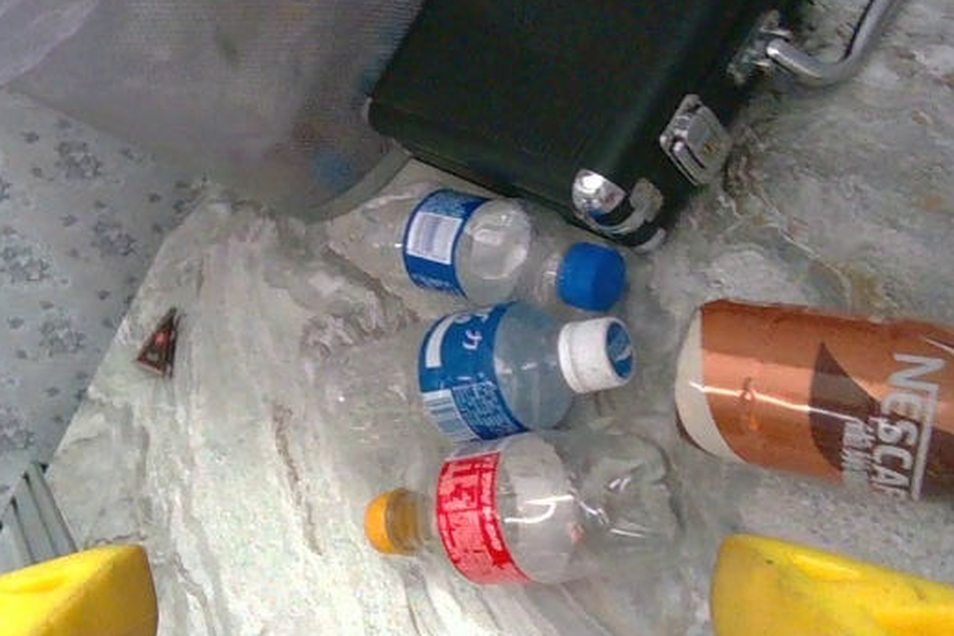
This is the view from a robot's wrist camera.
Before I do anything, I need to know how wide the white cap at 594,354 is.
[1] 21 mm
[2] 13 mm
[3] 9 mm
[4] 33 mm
4
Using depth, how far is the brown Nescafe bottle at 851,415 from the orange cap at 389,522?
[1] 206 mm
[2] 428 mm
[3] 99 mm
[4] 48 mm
1
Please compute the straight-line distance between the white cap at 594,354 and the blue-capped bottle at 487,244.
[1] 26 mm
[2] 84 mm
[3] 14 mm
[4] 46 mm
2
